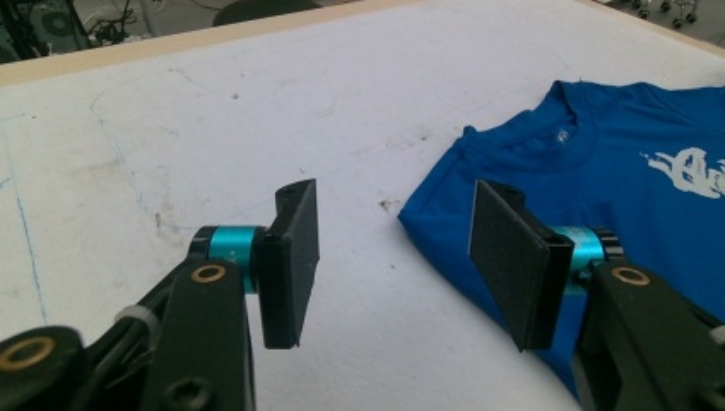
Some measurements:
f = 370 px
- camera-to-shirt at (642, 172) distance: 268 mm
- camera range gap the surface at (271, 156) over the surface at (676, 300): 183 mm
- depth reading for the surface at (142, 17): 1466 mm
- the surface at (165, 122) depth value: 262 mm
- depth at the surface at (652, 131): 305 mm
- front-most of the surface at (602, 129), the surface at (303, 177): The surface at (303, 177)
